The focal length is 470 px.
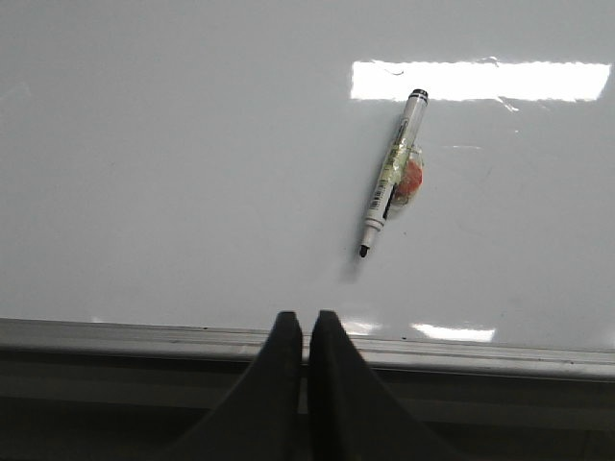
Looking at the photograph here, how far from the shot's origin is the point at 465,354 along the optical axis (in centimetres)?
32.1

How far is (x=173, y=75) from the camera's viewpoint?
38.8 centimetres

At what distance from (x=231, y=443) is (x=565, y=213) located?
35.5cm

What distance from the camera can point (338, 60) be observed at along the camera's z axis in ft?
1.30

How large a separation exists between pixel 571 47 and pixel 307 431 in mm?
415

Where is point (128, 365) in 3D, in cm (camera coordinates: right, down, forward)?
(-12.3, 10.6, 32.7)

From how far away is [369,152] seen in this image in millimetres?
368

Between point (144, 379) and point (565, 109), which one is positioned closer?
point (144, 379)

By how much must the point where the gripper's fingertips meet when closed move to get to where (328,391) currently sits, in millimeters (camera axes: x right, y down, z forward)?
(4, -3, -37)

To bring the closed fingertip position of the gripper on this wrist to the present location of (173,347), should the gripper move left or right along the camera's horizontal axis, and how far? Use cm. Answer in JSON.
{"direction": "left", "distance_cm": 8.9}

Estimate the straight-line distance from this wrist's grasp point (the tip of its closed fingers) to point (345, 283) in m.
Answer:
0.22

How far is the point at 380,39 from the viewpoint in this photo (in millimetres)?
402

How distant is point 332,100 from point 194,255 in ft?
0.54

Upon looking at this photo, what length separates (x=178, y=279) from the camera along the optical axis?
33.5cm

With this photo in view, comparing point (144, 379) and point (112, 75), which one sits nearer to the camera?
point (144, 379)

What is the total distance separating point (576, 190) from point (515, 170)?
4.6 centimetres

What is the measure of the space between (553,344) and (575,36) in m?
0.26

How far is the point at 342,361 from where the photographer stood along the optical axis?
0.09 m

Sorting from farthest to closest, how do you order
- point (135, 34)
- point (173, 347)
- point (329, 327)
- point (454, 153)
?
point (135, 34), point (454, 153), point (173, 347), point (329, 327)

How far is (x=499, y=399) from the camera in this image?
333 millimetres

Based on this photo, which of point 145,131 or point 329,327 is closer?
point 329,327

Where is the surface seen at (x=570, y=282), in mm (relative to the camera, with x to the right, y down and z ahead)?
(185, 51, 338)

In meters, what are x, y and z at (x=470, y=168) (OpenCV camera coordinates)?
(0.125, -0.033, 0.365)

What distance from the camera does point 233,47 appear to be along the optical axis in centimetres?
39.8

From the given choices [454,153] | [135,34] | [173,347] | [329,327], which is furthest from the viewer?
[135,34]

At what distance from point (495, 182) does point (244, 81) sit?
0.21 m

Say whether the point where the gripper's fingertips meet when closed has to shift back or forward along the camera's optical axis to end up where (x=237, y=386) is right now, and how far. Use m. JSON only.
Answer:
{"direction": "back", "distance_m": 0.037}
